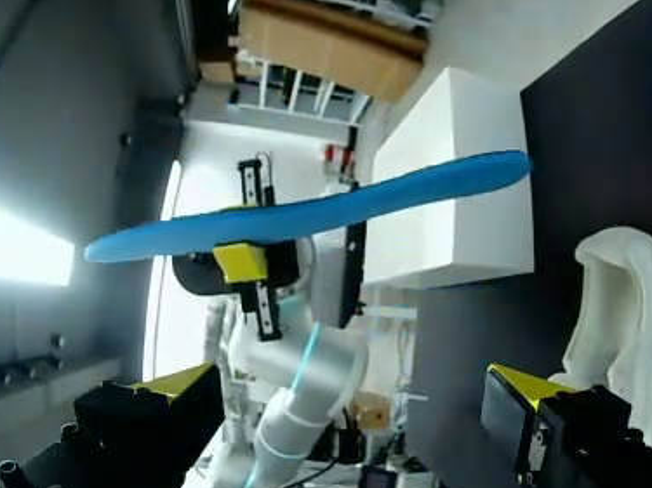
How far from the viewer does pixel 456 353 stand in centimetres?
63.3

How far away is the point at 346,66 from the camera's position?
10.906ft

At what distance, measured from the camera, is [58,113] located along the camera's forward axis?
2.717m

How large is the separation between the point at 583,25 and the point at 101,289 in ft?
18.453

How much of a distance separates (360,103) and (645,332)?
4980 millimetres

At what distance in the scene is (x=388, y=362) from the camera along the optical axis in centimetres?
300.5

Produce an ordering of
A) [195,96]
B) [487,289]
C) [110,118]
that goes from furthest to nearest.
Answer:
[195,96]
[110,118]
[487,289]

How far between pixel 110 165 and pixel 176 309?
83.93 inches

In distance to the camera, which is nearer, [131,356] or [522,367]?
[522,367]

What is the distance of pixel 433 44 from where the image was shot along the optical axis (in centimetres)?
284.5

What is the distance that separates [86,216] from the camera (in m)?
3.825

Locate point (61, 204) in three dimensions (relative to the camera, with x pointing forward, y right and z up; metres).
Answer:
(3.200, -2.852, 0.416)

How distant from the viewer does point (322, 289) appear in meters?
2.094

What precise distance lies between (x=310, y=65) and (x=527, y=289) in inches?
139.91

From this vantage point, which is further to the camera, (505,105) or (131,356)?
(131,356)

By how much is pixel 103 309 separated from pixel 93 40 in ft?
11.383

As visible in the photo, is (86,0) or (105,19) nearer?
(86,0)

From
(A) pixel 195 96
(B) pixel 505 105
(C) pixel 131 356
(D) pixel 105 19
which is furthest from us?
(A) pixel 195 96

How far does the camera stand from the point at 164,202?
4704mm

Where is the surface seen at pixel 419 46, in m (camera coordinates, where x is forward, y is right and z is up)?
(3.001, 0.844, 1.853)

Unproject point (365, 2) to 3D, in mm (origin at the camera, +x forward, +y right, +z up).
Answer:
(2857, 325, 2227)

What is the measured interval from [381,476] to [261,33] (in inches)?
144.91

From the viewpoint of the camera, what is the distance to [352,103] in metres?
5.243
